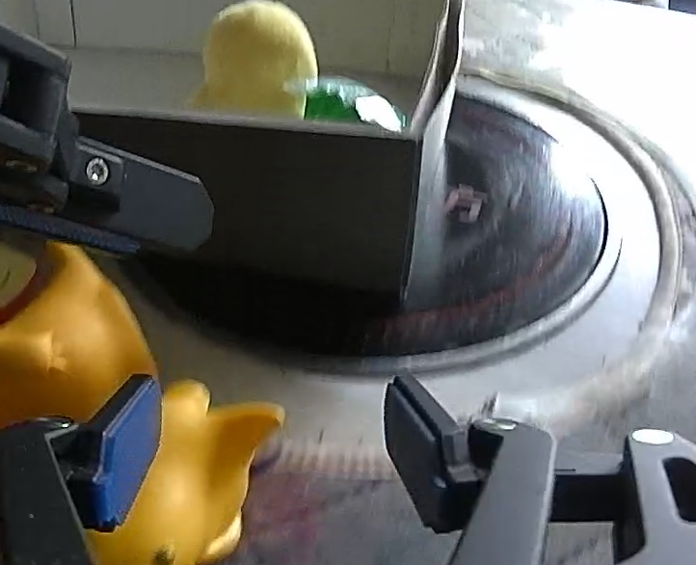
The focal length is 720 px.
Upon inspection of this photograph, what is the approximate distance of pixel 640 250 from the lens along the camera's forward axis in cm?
28.5

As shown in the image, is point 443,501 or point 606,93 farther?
point 606,93

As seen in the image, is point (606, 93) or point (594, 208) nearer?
point (594, 208)

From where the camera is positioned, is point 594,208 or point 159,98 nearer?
point 594,208

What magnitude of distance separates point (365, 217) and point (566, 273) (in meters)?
0.088

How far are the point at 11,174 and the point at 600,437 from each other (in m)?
0.180

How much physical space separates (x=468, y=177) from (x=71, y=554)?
11.33 inches

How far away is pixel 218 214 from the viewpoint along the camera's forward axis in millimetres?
257

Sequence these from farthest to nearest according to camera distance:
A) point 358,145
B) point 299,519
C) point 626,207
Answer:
1. point 626,207
2. point 358,145
3. point 299,519

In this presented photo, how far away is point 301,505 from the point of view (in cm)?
19.3

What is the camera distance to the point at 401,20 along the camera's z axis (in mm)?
377

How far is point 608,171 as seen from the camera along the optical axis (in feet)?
1.092

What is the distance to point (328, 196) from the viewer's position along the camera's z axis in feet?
0.796

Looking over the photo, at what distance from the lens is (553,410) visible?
22.0 cm

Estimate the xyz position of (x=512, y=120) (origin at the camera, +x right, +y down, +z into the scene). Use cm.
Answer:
(9.0, -8.6, 37.3)

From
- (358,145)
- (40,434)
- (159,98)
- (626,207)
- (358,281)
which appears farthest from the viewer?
(159,98)

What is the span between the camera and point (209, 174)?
0.244 m

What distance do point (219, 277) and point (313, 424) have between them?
0.262 feet

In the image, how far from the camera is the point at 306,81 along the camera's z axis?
27.0 cm

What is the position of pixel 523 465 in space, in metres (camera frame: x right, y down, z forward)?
(0.022, 0.023, 0.087)

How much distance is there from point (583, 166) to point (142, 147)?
212 millimetres

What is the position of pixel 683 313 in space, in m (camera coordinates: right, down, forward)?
(0.128, 0.014, 0.252)

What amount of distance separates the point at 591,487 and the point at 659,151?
0.304m
